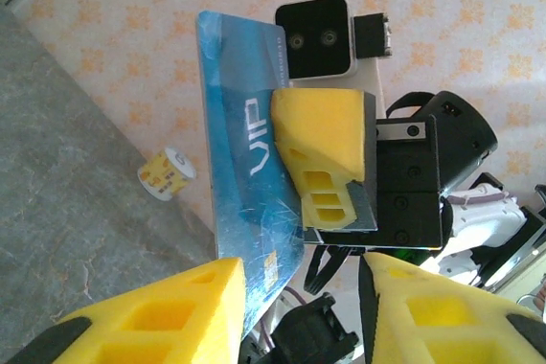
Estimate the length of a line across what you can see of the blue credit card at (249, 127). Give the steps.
Physical size ~ 8.5 cm
Edge pixels: (239, 17), (266, 309)
Size in pixels = sqrt((266 - 239)**2 + (309 - 17)**2) = 293 px
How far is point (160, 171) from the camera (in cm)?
61.8
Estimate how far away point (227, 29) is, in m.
0.092
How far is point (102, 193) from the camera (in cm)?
51.2
